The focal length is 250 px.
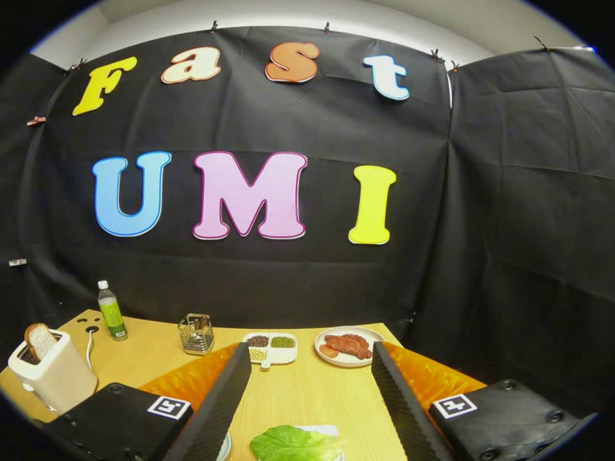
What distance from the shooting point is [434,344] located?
86.1 centimetres

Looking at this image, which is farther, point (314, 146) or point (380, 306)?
point (380, 306)

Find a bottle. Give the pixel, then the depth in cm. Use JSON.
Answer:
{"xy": [111, 311], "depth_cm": 53.6}

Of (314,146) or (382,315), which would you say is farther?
(382,315)

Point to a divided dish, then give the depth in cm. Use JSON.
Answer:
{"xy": [271, 348], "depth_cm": 60.5}

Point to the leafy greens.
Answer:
(296, 448)

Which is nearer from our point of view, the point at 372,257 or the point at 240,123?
the point at 240,123

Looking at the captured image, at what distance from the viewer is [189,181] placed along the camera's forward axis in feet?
2.40

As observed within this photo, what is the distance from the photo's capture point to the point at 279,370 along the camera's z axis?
1.729 ft

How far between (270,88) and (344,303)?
90.9 cm

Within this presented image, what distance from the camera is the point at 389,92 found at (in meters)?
0.82

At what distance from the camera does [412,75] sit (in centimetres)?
83.9

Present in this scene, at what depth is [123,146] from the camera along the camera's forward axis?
676 mm

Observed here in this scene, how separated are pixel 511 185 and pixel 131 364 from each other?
1.32 m

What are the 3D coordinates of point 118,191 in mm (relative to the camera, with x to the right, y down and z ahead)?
(-655, -167, 690)

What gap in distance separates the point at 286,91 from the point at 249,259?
670mm

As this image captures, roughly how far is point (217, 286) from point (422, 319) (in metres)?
0.81

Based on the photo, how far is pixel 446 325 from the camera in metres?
0.83

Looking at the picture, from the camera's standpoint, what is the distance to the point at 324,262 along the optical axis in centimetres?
82.6

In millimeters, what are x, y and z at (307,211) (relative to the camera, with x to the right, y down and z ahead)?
(1, -68, 805)

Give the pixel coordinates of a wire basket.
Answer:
(197, 333)

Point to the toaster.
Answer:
(54, 371)
